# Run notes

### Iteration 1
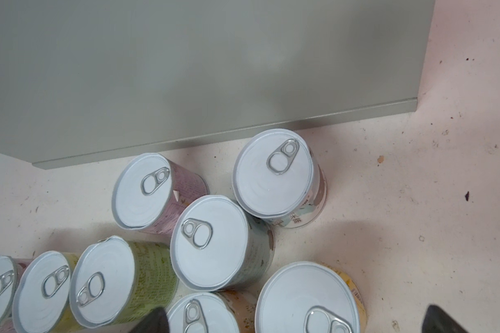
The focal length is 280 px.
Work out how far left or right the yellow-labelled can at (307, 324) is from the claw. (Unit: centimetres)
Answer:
1.3 centimetres to the right
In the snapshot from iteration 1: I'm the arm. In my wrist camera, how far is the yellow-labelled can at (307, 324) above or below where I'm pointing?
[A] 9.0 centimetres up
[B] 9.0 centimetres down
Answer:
B

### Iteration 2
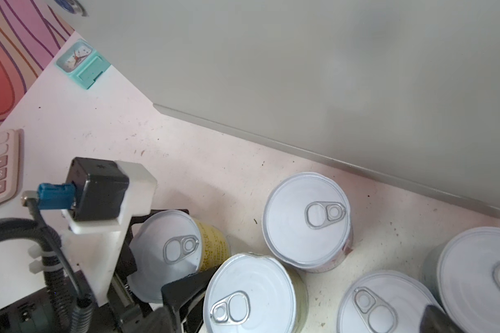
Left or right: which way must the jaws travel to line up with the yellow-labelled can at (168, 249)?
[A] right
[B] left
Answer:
B
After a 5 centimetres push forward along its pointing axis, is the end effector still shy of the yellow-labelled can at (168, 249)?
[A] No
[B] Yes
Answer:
B
